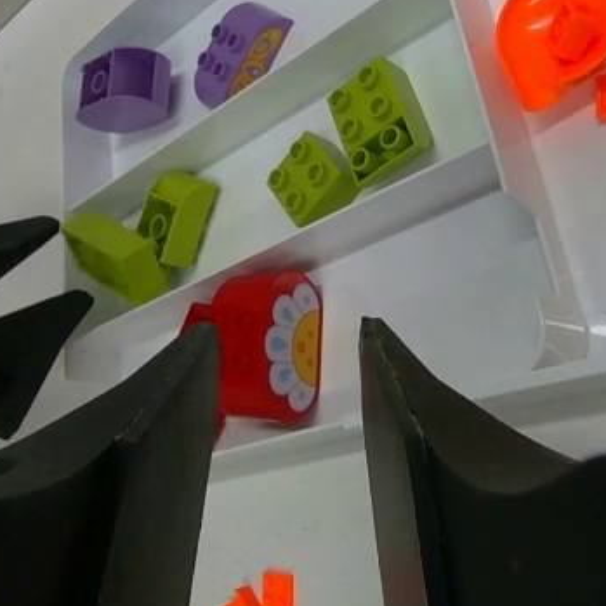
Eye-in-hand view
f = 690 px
Is it accurate to tell a viewer of this photo that the small purple plastic brick at [125, 84] sits on the left side of the small lime green brick at [311, 181]? yes
A cursor meant for the small lime green brick at [311, 181] was placed on the small purple plastic brick at [125, 84] by mistake. Which direction, as seen in this photo, corrects it: left or right? right
